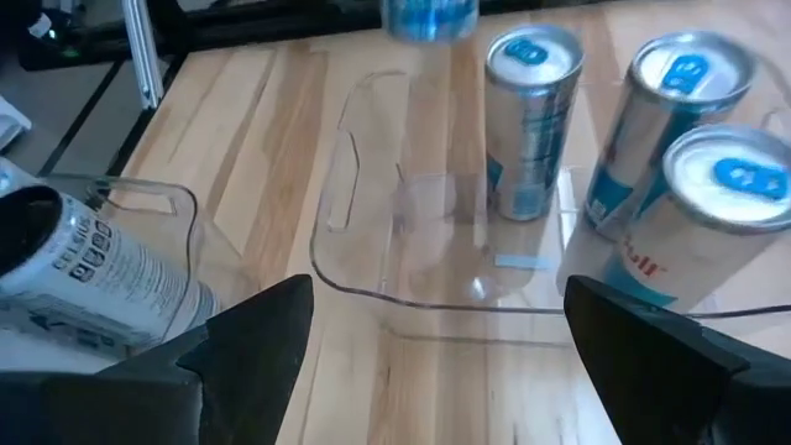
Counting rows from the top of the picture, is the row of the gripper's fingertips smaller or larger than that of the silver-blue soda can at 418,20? larger
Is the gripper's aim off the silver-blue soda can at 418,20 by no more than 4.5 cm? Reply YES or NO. NO
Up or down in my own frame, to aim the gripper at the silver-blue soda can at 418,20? up
